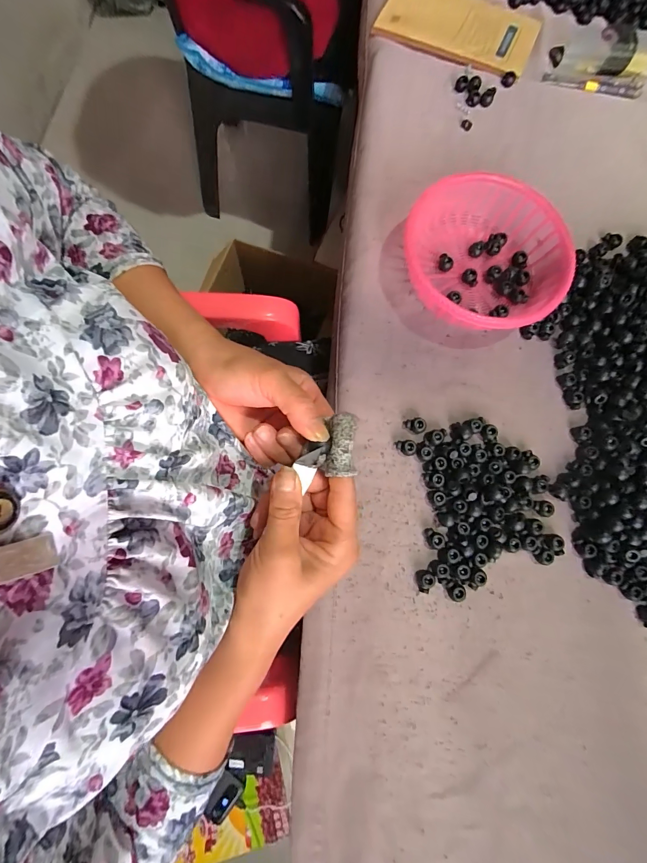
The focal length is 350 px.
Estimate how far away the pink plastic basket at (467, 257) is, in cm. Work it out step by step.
Edges: (403, 251), (575, 251)
Real span ≈ 17.9 cm
Span in the image = 575 − 403 = 172 px
Distance from the camera = focal length × real span / span in the image = 350 × 17.9 / 172 = 36.4 cm
